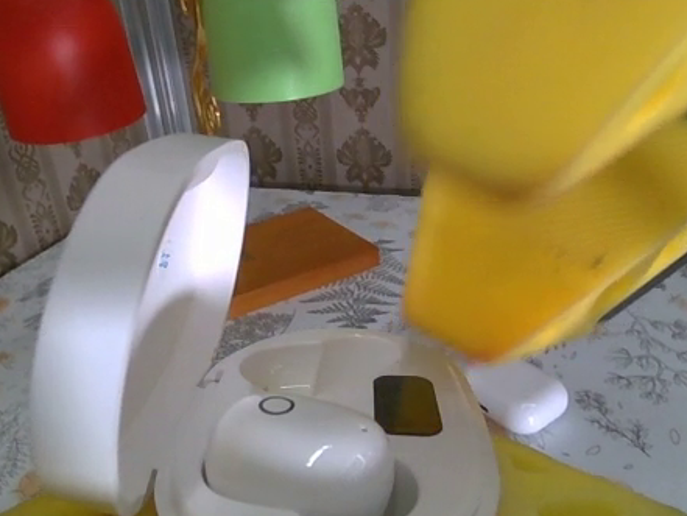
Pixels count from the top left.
> camera distance: point (271, 432) less than point (644, 491)? Reply YES or NO.
YES
> camera distance: point (312, 504) less than point (369, 116)? Reply YES or NO.
YES
> camera distance: point (184, 435) less than point (597, 473)? Reply YES or NO.
YES
